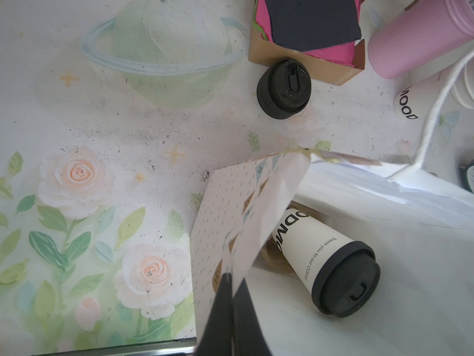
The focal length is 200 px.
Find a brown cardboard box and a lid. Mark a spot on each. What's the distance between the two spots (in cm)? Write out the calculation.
Brown cardboard box: pixel (264, 53), depth ≈ 35.1 cm
Lid: pixel (284, 84), depth ≈ 33.1 cm
Offset in the image plane ≈ 6.6 cm
Depth offset = 35.1 − 33.1 = 2.0 cm
Straight-line distance = √(offset in the image plane² + depth offset²) = √(6.6² + 2.0²) = 6.9 cm
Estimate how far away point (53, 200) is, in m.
0.282
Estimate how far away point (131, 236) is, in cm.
30.3
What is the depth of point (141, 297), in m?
0.300
